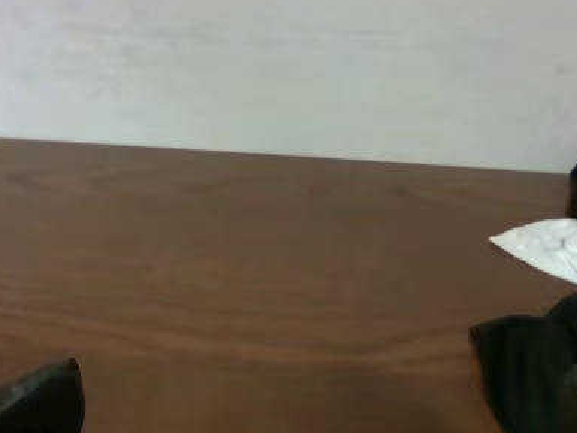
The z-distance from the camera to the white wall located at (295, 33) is 56 cm.
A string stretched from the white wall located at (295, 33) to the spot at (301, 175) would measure 16 cm.
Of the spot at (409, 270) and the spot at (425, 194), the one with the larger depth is the spot at (425, 194).
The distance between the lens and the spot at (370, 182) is 56 cm.
